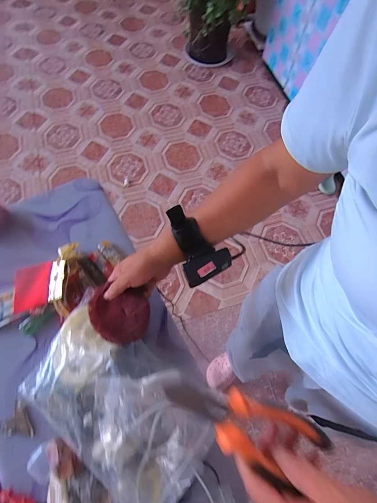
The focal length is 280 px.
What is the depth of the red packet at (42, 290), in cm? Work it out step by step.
Endpoints: (64, 260), (14, 314)
Actual size ≈ 12.0 cm
Apparent size = √((64 − 14)² + (314 − 260)²) = 74 px
Distance = focal length × actual size ÷ apparent size = 280 × 12.0 ÷ 74 = 45.4 cm
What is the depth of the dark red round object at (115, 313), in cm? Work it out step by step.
Endpoints: (108, 282), (108, 341)
Actual size ≈ 8.5 cm
Apparent size = 341 − 282 = 59 px
Distance = focal length × actual size ÷ apparent size = 280 × 8.5 ÷ 59 = 40.3 cm
